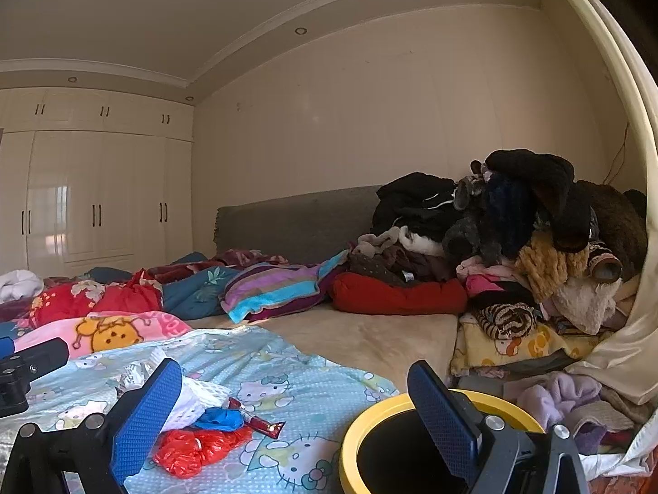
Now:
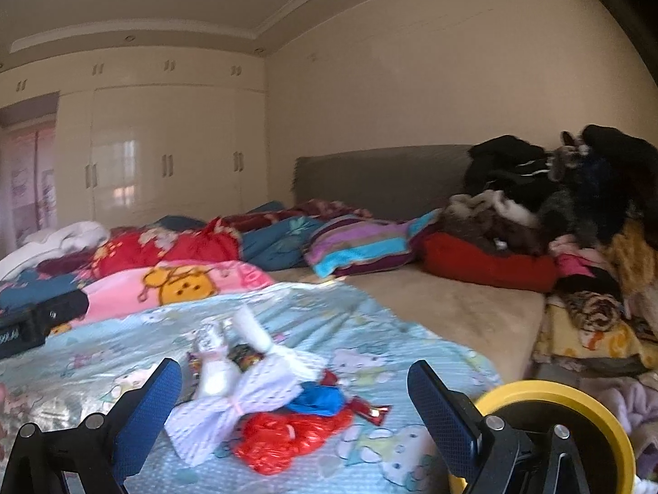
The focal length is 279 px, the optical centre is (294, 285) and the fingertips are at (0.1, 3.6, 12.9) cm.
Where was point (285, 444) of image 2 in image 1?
[193, 452]
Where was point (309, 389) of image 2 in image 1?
[213, 410]
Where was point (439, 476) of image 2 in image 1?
[336, 477]
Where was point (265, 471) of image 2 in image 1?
[180, 474]
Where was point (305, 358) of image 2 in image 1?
[211, 388]
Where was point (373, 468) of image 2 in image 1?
[271, 472]
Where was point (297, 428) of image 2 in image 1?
[203, 440]
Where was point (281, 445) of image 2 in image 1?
[189, 452]
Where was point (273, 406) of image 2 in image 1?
[182, 424]
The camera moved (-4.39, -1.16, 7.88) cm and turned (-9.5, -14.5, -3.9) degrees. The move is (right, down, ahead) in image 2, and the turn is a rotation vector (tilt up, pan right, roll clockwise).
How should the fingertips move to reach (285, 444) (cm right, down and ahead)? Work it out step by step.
In image 1: (193, 452)
Lens distortion: too large to triangulate
Depth ≈ 22.1 cm
Right of the camera ≈ -0.9 cm
Down from the camera ≈ 14.3 cm
From the fingertips = (right, down, depth) - fingertips = (-0.9, 14.3, 22.1) - (0.1, 3.6, 12.9) = (-1.0, 10.7, 9.2) cm
Between the fingers? no
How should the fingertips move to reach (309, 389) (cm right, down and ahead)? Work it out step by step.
In image 1: (213, 410)
Lens distortion: too large to triangulate
Depth ≈ 29.1 cm
Right of the camera ≈ 1.6 cm
Down from the camera ≈ 11.4 cm
From the fingertips = (right, down, depth) - fingertips = (1.6, 11.4, 29.1) - (0.1, 3.6, 12.9) = (1.5, 7.8, 16.2) cm
Between the fingers? no
